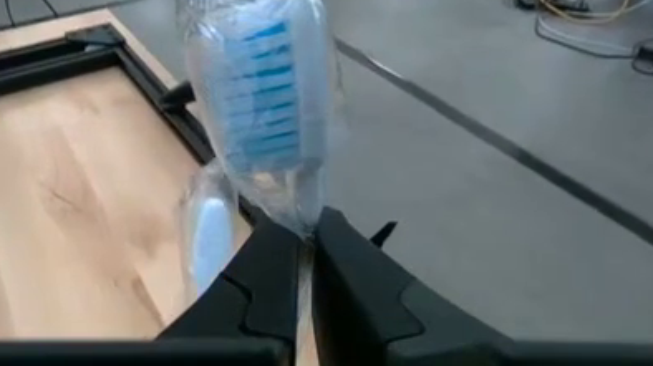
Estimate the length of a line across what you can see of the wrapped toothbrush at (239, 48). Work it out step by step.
Actual span ≈ 2.6 cm
Edges: (186, 58), (327, 34)
Apparent span = √((327 − 186)² + (58 − 34)²) = 143 px
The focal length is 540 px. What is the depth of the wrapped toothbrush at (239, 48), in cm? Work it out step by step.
Depth = focal length × actual span / apparent span = 540 × 2.6 / 143 = 9.8 cm
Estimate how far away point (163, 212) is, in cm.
44.7
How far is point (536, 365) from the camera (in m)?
0.035
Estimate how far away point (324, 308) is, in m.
0.083
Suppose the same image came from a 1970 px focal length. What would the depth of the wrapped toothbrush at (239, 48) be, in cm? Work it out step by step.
Depth = focal length × actual span / apparent span = 1970 × 2.6 / 143 = 35.8 cm
